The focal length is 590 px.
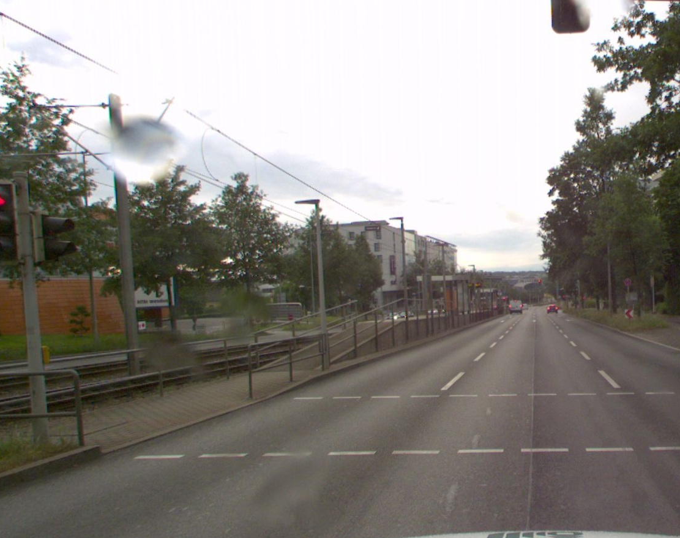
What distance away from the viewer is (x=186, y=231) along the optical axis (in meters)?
46.1

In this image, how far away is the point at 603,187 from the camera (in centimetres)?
4143

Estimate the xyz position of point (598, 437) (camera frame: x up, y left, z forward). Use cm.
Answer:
(-194, -296, 634)

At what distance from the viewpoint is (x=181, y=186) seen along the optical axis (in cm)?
4832

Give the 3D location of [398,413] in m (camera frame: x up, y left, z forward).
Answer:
(-2.13, -0.88, 8.95)

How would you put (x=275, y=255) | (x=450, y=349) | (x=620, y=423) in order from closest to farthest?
(x=620, y=423) < (x=450, y=349) < (x=275, y=255)

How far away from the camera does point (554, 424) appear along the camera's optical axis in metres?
7.19

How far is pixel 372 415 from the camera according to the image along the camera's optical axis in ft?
29.3

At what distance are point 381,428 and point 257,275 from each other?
47839 mm

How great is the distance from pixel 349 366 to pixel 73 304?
43.8m

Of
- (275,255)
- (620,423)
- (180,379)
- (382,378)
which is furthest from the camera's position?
(275,255)

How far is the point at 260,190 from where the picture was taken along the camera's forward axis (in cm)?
5844

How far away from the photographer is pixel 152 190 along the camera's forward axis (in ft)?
157

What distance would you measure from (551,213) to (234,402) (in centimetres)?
3602

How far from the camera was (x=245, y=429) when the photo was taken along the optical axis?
28.0 ft

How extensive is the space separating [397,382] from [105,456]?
6.36 meters

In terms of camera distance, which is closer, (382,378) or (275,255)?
(382,378)

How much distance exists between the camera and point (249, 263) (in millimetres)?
54899

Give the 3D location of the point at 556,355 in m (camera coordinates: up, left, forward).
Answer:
(-2.63, -6.60, 17.39)

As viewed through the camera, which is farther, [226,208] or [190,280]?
[226,208]

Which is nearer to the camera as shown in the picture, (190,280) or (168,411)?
(168,411)

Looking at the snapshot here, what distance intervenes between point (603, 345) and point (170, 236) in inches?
1258

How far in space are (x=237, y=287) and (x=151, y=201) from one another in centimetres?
1688
